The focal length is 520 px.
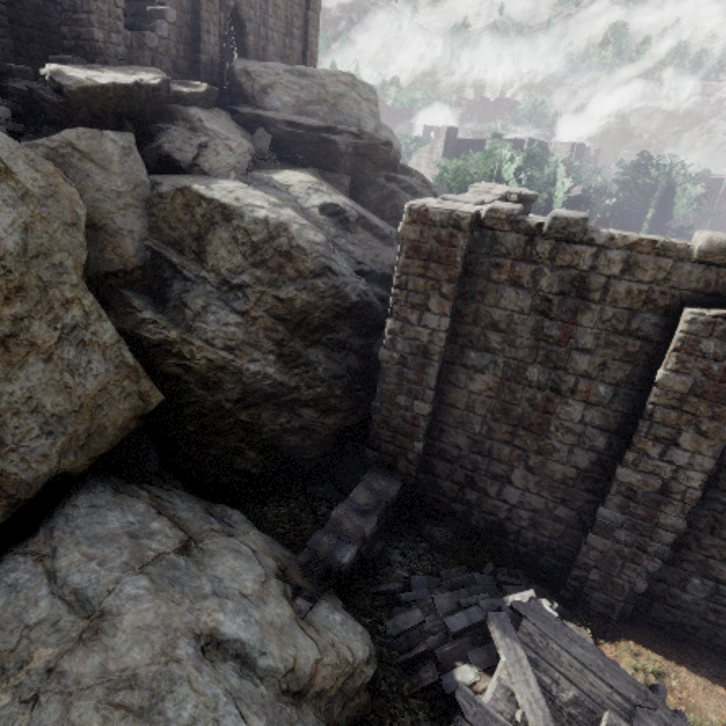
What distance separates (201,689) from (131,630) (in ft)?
4.52

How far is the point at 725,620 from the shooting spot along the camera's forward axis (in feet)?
34.9

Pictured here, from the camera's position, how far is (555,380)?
10.5 metres

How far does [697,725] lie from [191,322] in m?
11.9

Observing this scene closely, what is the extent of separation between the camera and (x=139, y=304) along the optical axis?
10766 millimetres

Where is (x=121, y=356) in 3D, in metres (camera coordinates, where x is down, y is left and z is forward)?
(-0.12, 4.74, 9.87)

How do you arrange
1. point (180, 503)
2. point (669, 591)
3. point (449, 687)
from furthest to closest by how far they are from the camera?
1. point (669, 591)
2. point (180, 503)
3. point (449, 687)

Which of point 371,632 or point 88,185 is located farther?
point 88,185

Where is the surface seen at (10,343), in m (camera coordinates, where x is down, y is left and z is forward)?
(-0.33, 6.00, 8.43)

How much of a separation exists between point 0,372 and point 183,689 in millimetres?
5854

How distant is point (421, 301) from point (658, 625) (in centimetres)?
840

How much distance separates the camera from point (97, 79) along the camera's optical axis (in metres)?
12.1

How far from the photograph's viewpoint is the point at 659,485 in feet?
32.6

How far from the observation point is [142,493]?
32.9ft

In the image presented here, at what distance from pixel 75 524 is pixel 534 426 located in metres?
8.93

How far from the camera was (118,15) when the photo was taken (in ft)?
51.9

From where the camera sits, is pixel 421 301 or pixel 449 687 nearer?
pixel 449 687

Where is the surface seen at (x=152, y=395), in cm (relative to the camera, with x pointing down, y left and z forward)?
(67, 433, 1033)

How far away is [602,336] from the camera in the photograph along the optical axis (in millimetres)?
9939

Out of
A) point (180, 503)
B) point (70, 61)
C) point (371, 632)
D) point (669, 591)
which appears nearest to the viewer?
point (371, 632)

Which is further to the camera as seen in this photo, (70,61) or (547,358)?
(70,61)

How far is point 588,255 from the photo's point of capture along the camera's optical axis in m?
9.63

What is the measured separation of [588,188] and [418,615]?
47.4 meters
